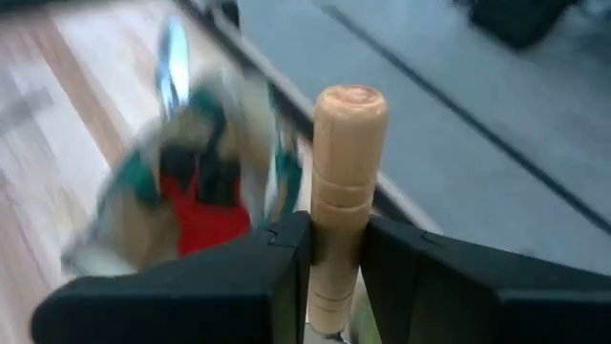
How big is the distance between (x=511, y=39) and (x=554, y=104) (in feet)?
1.918

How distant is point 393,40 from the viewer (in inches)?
81.12

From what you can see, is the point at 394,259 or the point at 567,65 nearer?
the point at 394,259

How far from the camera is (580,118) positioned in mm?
1931

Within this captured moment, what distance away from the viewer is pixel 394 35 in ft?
6.852

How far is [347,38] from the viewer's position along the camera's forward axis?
199.2cm

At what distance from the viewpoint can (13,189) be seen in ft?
1.092

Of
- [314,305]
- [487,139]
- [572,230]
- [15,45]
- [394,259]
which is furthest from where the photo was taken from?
[487,139]

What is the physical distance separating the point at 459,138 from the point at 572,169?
2.128 feet

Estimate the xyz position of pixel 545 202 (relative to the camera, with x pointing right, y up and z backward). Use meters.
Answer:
(1.196, -0.147, -1.532)

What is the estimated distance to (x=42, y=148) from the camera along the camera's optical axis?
36.3cm

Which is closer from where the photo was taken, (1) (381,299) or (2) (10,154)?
(1) (381,299)

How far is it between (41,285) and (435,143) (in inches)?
65.04

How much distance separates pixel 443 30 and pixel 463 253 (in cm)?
259.2

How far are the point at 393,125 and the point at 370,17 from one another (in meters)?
0.981

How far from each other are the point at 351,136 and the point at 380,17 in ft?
7.947

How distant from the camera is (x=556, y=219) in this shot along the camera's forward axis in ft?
4.869

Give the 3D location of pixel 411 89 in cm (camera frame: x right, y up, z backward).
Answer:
(62.5, 49.4, -182.8)

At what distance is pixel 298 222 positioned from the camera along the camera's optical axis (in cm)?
8.8

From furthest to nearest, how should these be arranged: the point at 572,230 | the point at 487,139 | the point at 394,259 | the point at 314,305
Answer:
the point at 487,139 > the point at 572,230 > the point at 314,305 > the point at 394,259

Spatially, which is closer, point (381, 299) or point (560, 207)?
point (381, 299)

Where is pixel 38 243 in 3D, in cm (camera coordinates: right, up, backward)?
(-27.0, -7.1, -30.9)

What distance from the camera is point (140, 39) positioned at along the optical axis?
1.584ft
